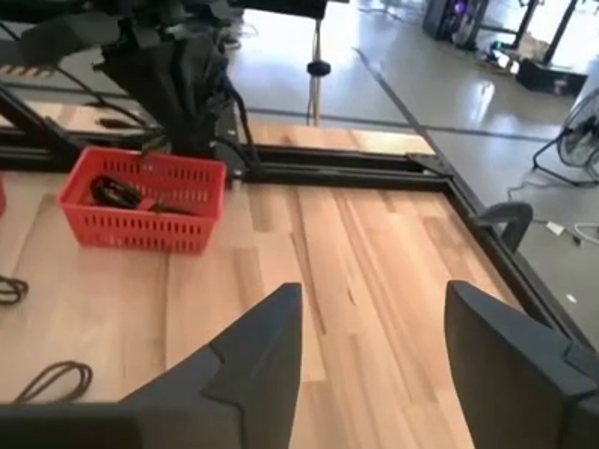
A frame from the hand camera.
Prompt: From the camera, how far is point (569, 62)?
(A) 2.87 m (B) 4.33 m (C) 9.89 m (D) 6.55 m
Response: (B) 4.33 m

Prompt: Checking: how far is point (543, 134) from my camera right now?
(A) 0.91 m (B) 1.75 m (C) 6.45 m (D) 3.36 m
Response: (D) 3.36 m

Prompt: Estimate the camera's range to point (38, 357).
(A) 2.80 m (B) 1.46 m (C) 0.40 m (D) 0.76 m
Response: (C) 0.40 m

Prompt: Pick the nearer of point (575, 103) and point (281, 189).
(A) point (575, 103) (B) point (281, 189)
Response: (B) point (281, 189)

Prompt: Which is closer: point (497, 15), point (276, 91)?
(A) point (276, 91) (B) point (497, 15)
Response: (A) point (276, 91)

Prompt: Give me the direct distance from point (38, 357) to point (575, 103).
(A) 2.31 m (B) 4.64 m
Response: (B) 4.64 m

